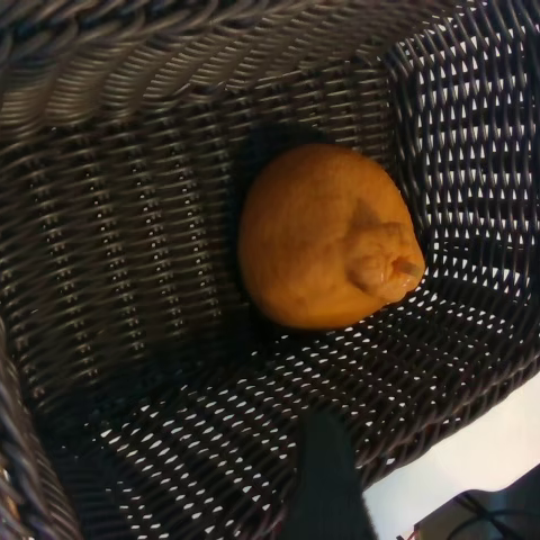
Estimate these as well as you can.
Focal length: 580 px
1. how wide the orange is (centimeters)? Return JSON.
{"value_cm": 5.4}
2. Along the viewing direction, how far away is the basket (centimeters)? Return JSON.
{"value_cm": 16.3}
